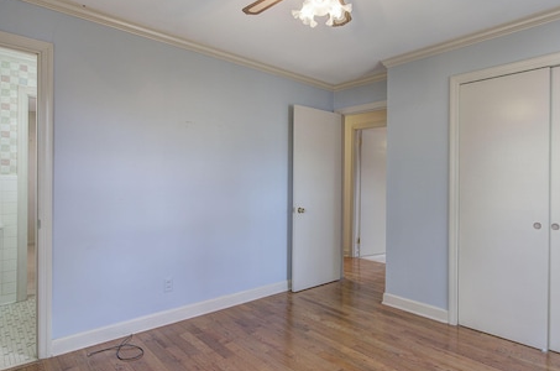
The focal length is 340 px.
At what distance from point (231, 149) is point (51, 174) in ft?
4.82

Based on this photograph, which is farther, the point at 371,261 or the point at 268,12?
the point at 371,261

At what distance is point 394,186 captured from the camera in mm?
3253

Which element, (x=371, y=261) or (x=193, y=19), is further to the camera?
(x=371, y=261)

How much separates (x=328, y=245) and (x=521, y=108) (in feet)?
7.81

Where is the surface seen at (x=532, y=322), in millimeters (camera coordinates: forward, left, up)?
(2427, -1868, -1009)

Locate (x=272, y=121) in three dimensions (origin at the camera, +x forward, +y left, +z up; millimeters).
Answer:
(3649, 73, 687)

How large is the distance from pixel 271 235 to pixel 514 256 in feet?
7.23

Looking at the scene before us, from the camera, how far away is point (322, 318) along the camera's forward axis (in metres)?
3.00

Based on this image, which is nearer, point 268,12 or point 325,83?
point 268,12

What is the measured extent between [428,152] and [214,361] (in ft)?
7.93

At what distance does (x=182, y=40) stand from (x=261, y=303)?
99.5 inches

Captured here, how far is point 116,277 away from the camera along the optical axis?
265 cm

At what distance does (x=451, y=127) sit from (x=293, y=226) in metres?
1.84

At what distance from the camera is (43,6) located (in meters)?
2.34

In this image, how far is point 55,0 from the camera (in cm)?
233

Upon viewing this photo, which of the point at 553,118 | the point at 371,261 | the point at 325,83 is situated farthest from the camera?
the point at 371,261

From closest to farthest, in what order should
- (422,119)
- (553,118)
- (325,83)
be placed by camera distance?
(553,118), (422,119), (325,83)

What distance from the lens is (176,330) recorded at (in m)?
2.78

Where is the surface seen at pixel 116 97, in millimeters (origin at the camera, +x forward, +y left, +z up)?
(2630, 1235, 673)

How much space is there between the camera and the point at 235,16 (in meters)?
2.51

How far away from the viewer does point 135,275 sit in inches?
108

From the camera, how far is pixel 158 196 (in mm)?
2853
